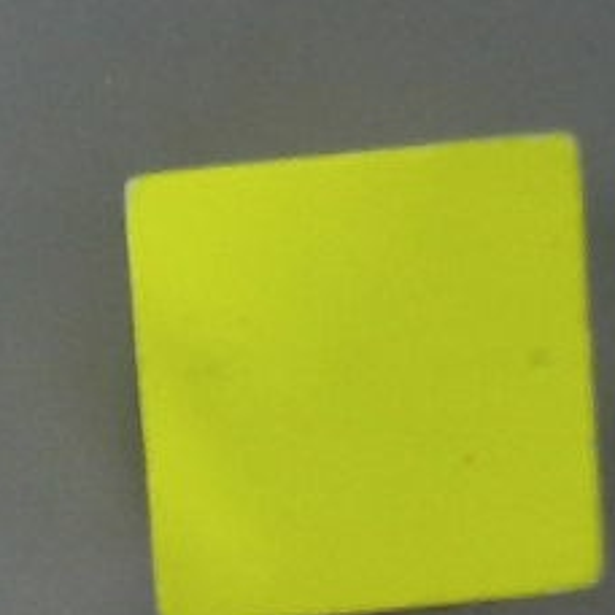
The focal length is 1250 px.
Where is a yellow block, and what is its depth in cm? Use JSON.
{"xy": [368, 349], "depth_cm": 13.6}
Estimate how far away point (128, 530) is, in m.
0.188
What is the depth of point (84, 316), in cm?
18.6
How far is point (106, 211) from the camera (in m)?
0.186
